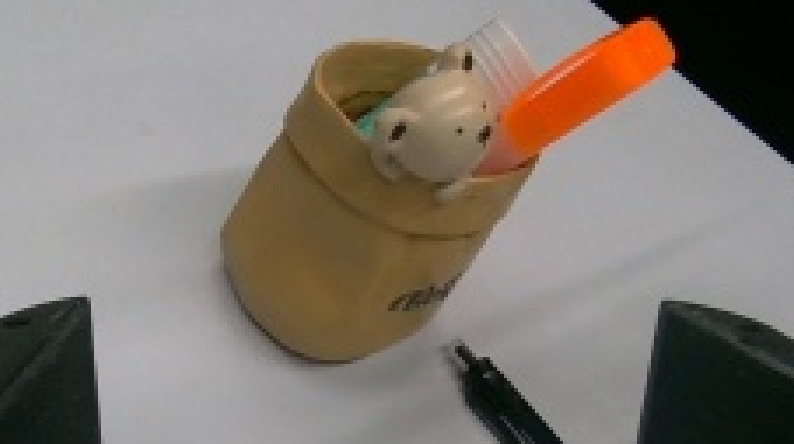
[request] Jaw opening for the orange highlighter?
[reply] 1.5 cm
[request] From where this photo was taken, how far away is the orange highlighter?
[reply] 18.6 cm
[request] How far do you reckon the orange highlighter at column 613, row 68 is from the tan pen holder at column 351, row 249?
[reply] 8.1 cm
